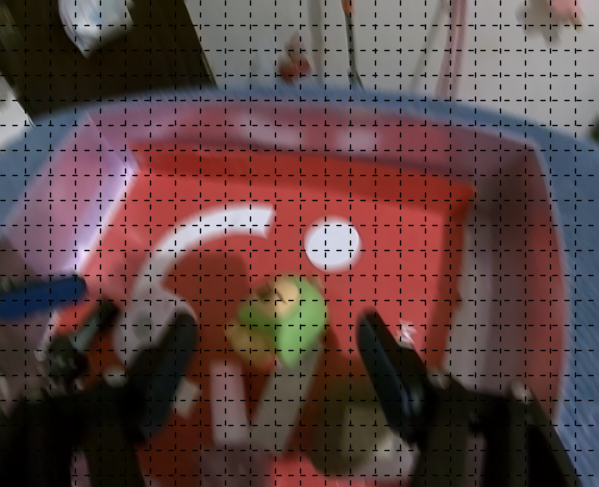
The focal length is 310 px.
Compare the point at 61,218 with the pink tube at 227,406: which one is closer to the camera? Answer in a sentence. That's the pink tube at 227,406.
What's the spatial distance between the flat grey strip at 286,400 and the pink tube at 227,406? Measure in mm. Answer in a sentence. That's roughly 30 mm.
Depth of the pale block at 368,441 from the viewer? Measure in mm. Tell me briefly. Somewhere near 109 mm.
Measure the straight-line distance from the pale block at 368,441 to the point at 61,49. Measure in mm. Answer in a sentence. I'd say 1022 mm.
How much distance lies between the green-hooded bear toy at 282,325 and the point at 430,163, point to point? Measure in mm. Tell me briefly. Somewhere around 114 mm.
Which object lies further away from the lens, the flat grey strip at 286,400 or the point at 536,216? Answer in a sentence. The flat grey strip at 286,400 sits farther back.
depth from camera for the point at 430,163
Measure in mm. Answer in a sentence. It's about 154 mm away.
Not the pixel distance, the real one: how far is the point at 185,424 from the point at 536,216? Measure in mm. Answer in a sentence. I'd say 204 mm.
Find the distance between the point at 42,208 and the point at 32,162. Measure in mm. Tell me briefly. Close to 250 mm.
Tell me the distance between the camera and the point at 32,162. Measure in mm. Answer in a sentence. I'd say 312 mm.
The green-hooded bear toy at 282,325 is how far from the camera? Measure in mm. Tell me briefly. 128 mm from the camera.
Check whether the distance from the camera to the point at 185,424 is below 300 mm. Yes.
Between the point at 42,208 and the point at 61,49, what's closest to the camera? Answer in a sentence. The point at 42,208 is closest.
